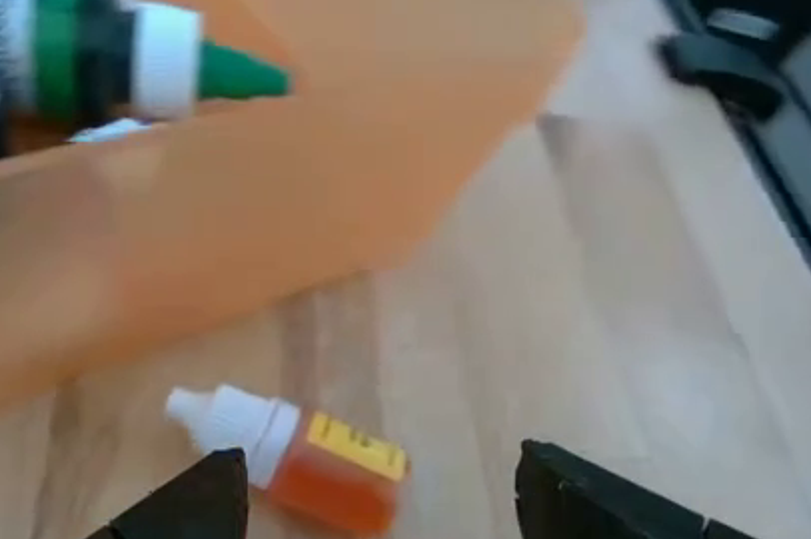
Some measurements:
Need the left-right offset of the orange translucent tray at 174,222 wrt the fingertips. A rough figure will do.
Around 3 centimetres left.
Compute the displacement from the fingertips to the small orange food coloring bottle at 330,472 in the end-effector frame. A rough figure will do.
That's 1 centimetre left, 1 centimetre down and 1 centimetre forward.
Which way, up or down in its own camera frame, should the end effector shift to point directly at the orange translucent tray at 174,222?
Camera frame says up.
